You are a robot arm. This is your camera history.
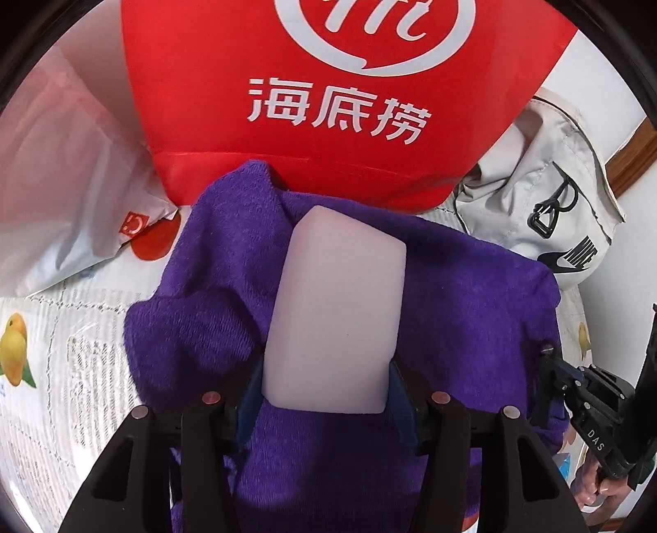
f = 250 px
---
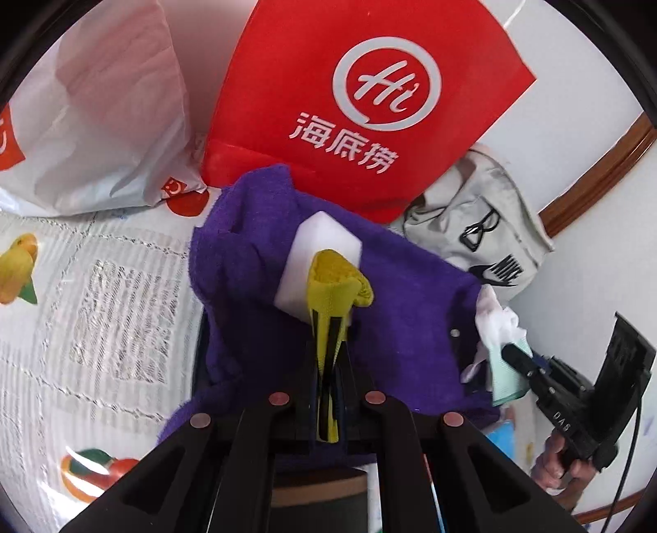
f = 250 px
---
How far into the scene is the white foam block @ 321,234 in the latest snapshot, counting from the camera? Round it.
It's 0.18 meters away.

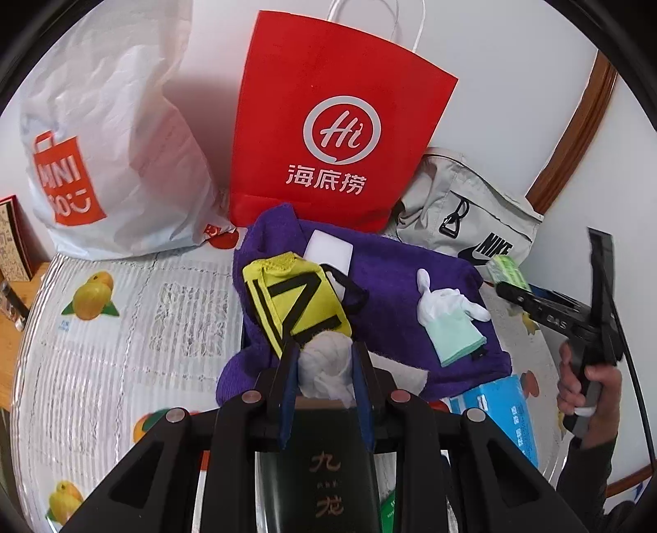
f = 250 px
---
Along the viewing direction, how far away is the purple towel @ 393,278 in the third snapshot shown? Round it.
Looks like 0.34 meters.

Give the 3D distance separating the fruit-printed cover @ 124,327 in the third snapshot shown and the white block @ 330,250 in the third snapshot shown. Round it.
Just about 0.24 meters.

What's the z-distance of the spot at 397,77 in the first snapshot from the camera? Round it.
Approximately 0.09 meters.

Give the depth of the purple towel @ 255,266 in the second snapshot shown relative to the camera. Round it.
Approximately 0.17 meters.

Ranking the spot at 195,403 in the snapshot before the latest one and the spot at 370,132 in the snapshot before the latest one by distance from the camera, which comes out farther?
The spot at 370,132 in the snapshot before the latest one is further.

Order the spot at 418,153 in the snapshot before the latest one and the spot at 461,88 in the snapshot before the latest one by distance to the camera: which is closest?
The spot at 461,88 in the snapshot before the latest one is closer to the camera.

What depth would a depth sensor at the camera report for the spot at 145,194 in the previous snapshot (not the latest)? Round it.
Looks like 0.15 meters.

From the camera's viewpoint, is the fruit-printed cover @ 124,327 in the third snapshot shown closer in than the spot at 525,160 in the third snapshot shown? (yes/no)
Yes

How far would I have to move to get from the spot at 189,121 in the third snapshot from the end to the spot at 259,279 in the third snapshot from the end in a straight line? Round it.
Around 0.10 meters, point to point.

